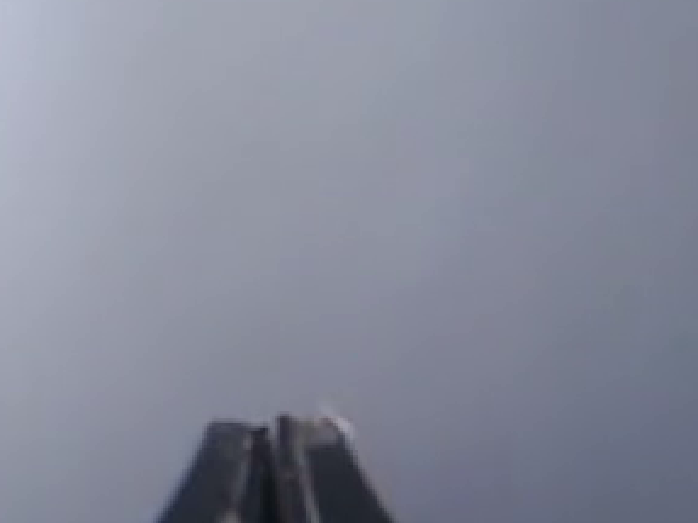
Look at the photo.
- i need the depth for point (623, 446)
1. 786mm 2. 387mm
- 1
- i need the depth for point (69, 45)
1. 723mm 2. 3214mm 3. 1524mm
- 1
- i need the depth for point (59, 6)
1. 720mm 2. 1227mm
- 1
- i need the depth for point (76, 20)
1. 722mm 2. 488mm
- 1
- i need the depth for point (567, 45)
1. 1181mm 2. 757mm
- 2
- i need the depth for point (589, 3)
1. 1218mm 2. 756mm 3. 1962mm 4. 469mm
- 2
